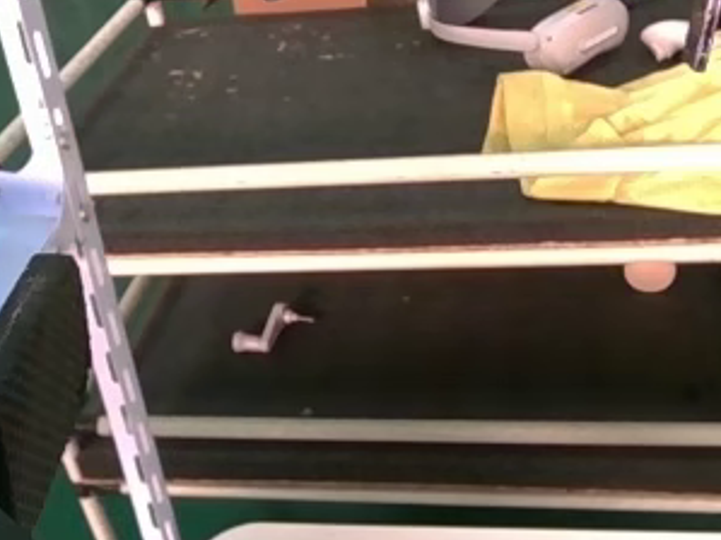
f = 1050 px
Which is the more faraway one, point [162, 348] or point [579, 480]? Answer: Point [162, 348]
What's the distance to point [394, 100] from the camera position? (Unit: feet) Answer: 4.7 feet
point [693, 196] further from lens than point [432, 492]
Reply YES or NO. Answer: NO
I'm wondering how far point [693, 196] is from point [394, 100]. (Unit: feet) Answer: 1.6 feet
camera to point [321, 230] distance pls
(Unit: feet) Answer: 4.0 feet
